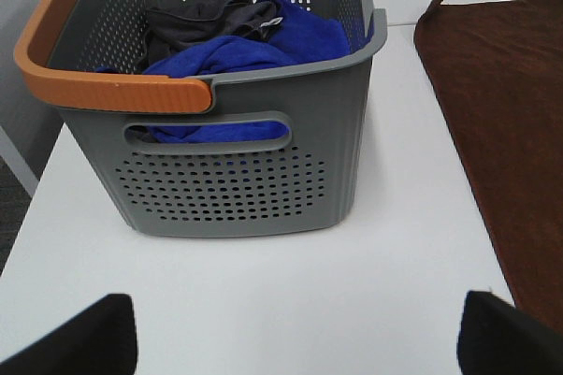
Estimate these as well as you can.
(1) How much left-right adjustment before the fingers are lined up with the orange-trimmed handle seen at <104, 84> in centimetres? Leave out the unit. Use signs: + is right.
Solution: -12.2
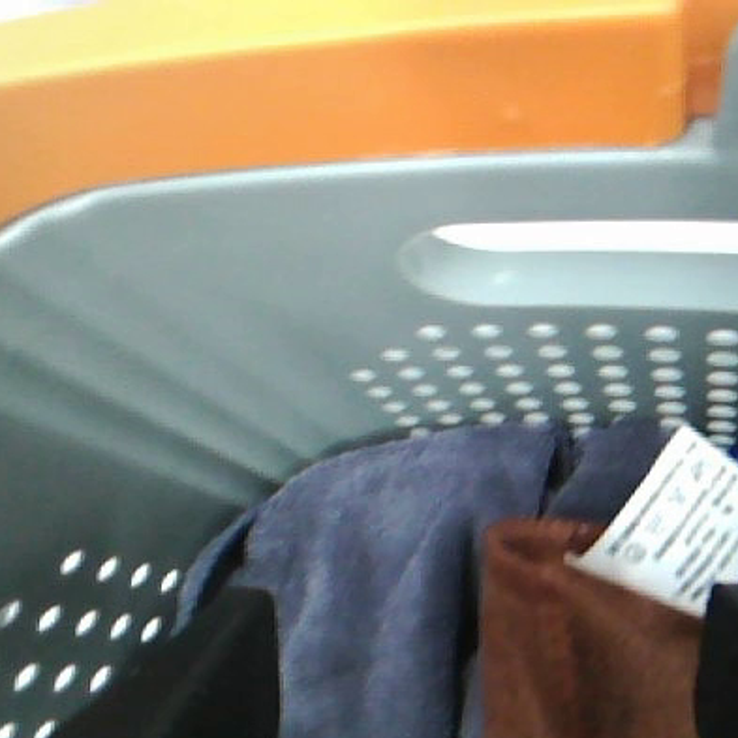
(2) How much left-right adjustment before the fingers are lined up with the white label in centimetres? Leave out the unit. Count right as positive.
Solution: 3.6
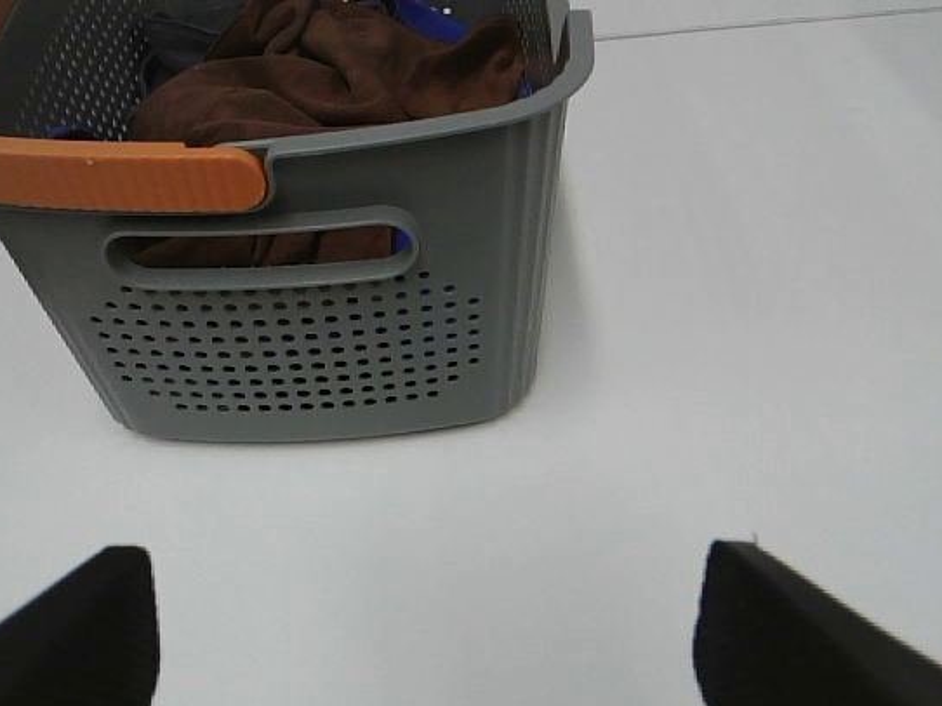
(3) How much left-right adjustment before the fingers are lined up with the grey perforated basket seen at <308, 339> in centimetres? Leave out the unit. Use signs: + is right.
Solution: -4.8
